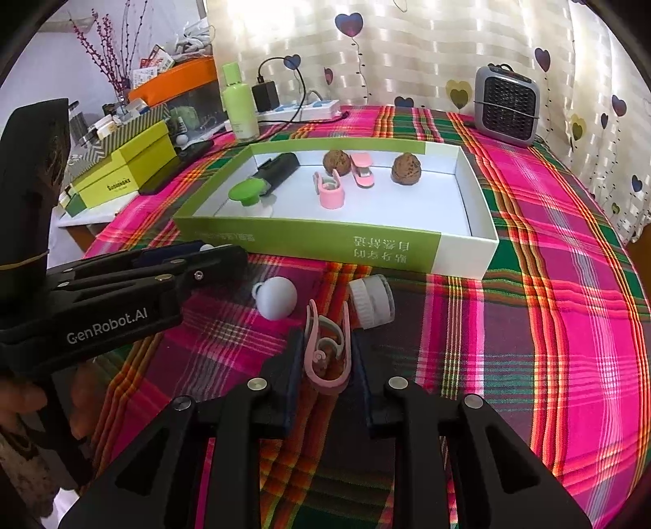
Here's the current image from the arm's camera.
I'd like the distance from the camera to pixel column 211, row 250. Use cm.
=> Approx. 12.7 cm.
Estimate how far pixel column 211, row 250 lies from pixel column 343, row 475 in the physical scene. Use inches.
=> Approx. 5.2 in.
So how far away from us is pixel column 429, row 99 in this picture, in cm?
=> Approx. 43.8 cm.
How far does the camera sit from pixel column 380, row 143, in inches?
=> Approx. 9.0 in.
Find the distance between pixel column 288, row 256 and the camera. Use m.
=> Approx. 0.180 m.
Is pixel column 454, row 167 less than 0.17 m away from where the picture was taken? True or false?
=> False.
